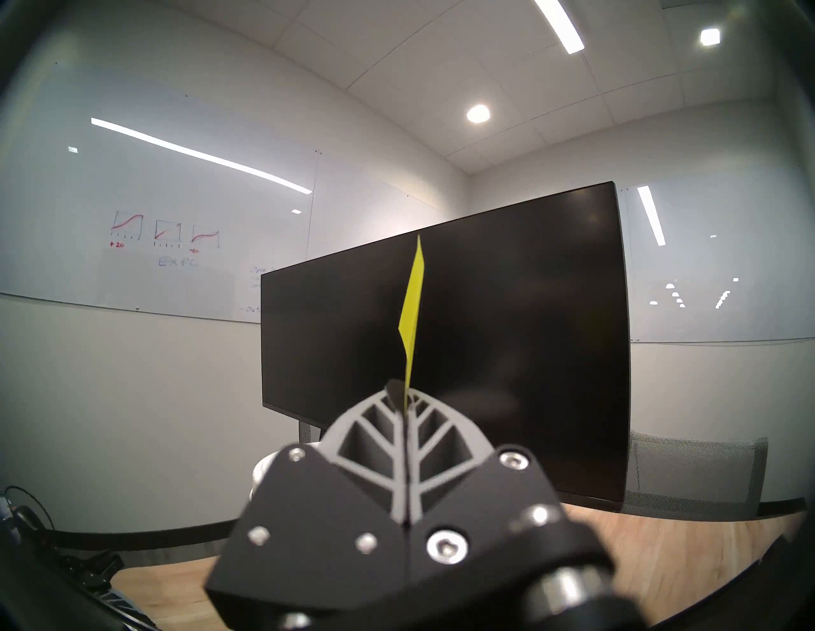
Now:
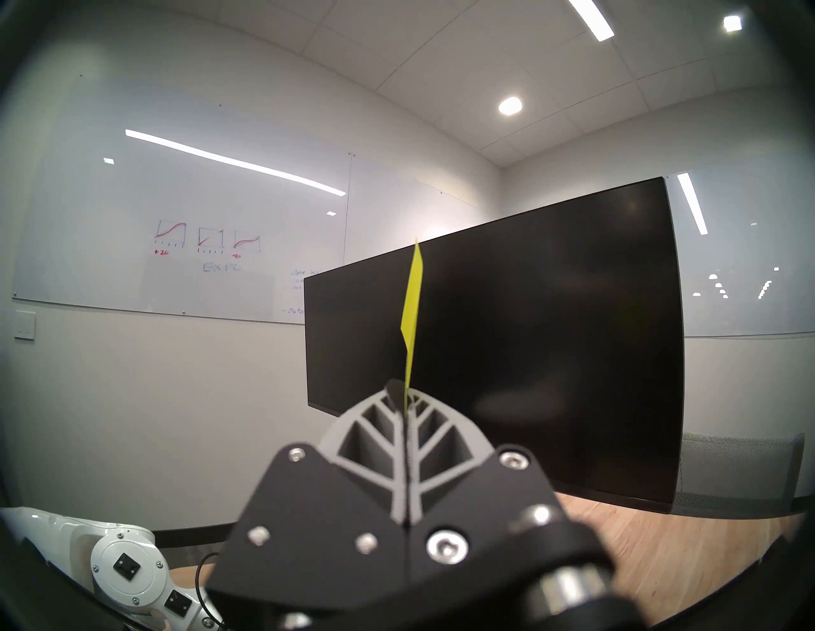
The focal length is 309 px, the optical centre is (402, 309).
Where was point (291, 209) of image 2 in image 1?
[253, 204]
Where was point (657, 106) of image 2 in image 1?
[622, 120]
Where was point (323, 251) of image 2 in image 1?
[285, 248]
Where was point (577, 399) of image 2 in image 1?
[529, 399]
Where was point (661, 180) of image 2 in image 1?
[612, 185]
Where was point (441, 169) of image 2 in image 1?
[408, 172]
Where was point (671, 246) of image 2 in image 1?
[622, 250]
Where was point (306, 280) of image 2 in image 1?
[263, 277]
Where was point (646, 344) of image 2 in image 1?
[596, 345]
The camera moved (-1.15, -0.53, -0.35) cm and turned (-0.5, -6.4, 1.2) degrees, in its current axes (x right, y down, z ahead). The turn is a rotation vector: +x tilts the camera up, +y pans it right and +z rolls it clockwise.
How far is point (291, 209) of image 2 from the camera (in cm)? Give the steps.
Match in image 1: (253, 204)
Lens distortion: small
Without the rotation = (253, 204) rotated by (0.5, 6.4, -1.2) degrees = (291, 209)
Parallax in x = 291 − 291 = 0 px, too small to triangulate
Depth ≈ 183.9 cm
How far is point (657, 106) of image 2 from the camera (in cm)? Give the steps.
Match in image 1: (622, 120)
Lens distortion: too large to triangulate
Depth ≈ 201.6 cm
